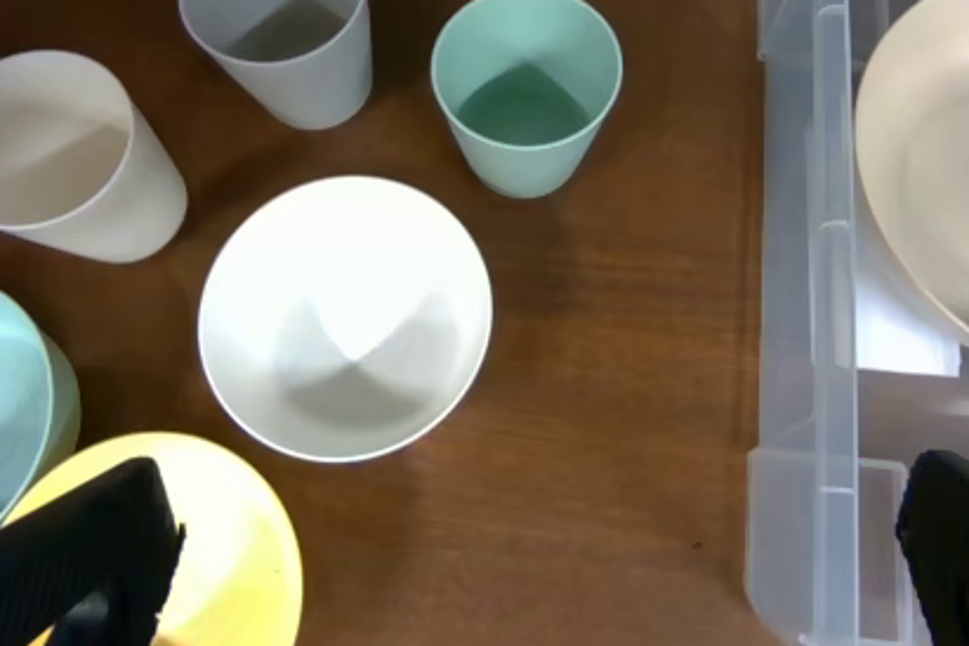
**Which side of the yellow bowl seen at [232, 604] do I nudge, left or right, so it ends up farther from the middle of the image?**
Right.

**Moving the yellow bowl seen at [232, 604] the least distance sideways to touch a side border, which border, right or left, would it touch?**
Left.

